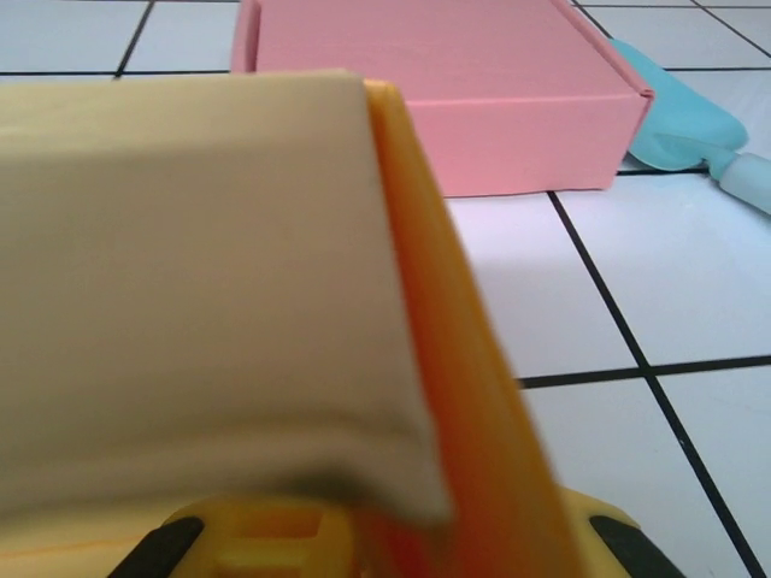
Suppose you stand behind the camera facing the same way. Which shoulder, right or left, is the pink box near <525, 102> farther from?
A. right
B. left
B
From the middle of the image, which direction, left or right, should a sideways sweep go so that it meets the teal scoop near <687, 131> on its way to the border?
A. left
B. right
B
